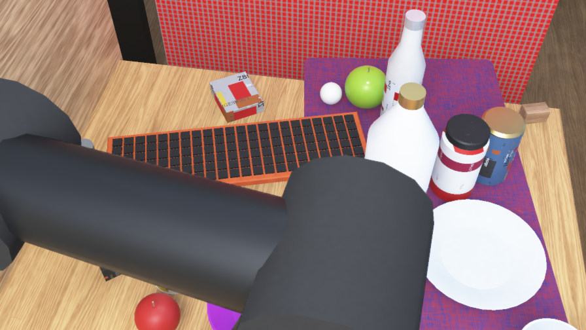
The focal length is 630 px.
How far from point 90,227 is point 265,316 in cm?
14.9

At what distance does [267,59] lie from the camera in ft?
4.972

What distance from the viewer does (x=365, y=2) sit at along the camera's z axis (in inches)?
53.15

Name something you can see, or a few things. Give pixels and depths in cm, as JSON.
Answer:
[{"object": "jar", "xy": [460, 157], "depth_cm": 91.9}, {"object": "plate", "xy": [484, 255], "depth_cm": 93.8}, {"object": "keyboard", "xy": [247, 147], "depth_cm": 105.8}, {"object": "ball", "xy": [331, 93], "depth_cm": 111.8}]

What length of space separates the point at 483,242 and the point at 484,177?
0.114 meters

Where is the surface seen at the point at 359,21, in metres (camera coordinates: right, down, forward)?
(0.146, -0.316, 1.390)

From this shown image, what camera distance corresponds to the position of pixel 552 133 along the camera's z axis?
1103 mm

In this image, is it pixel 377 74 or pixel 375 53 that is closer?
pixel 377 74

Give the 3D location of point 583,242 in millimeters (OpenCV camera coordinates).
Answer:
(851, 227, 1853)

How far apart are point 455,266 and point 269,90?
0.470 m

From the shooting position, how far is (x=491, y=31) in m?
1.356

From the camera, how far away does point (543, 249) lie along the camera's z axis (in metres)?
0.926

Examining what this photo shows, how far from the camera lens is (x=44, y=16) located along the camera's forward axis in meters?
0.928

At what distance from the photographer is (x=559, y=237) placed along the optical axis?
3.165ft

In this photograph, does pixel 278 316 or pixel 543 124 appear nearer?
pixel 278 316

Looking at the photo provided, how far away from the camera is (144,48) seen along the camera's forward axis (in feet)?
7.142

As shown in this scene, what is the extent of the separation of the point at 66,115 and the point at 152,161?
1.745 ft
